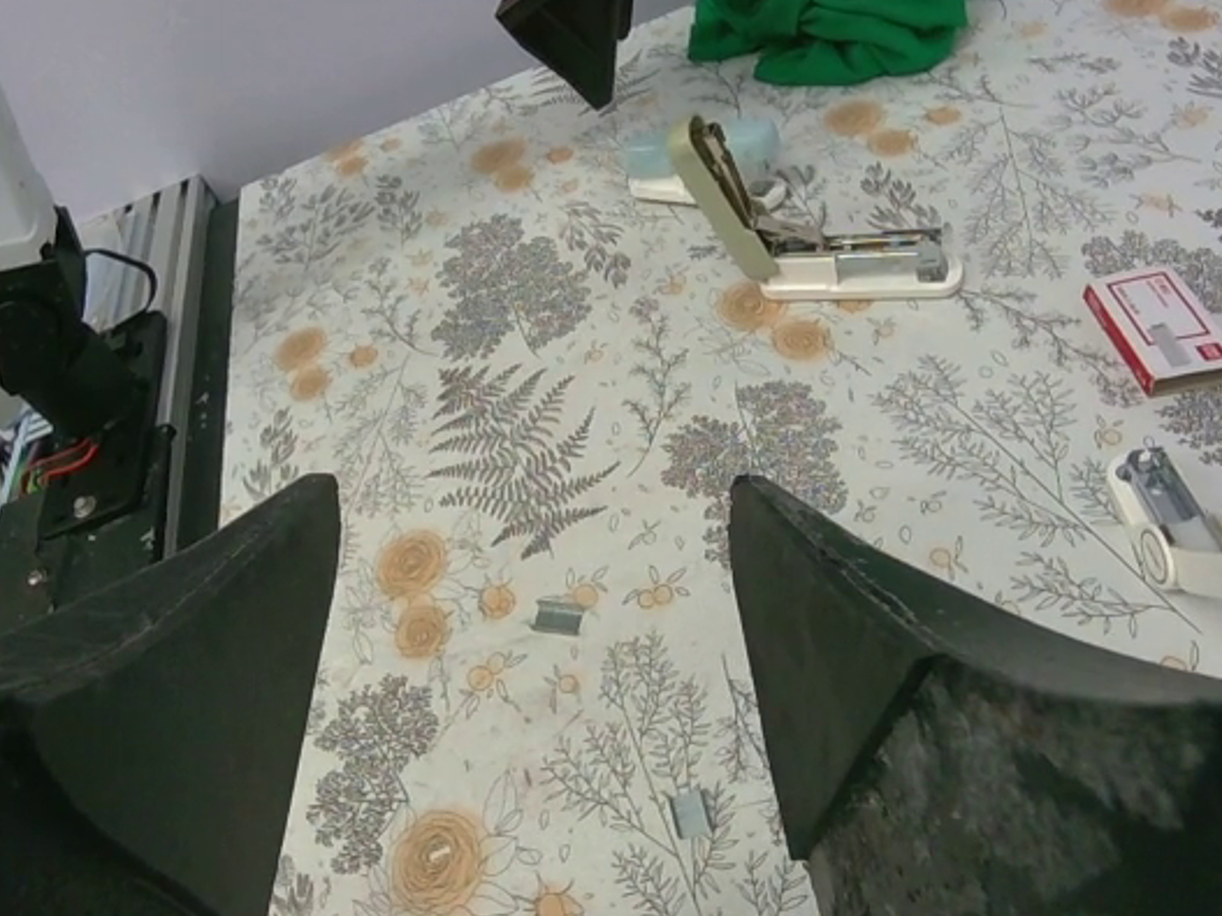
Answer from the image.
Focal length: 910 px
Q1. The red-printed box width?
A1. approximately 44 millimetres

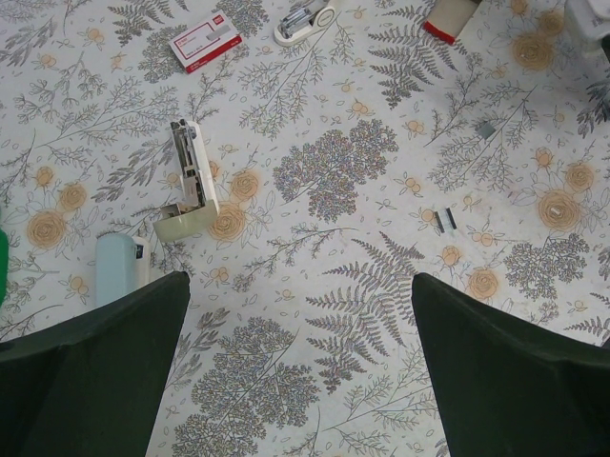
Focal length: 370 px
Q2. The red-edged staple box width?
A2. approximately 41 millimetres

